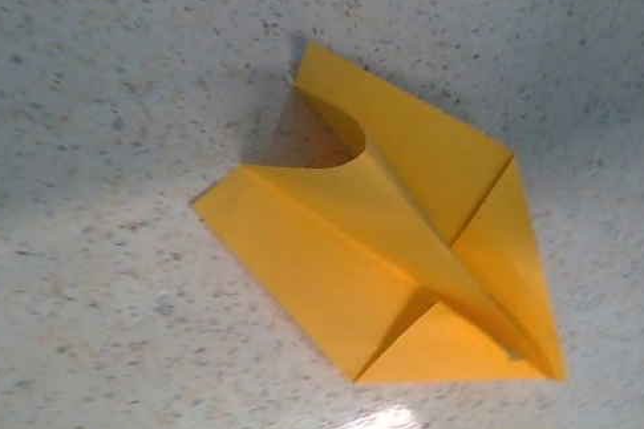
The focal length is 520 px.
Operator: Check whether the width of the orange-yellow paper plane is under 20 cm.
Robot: yes
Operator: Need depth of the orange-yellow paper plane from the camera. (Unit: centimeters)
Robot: About 22.6 cm from the camera.
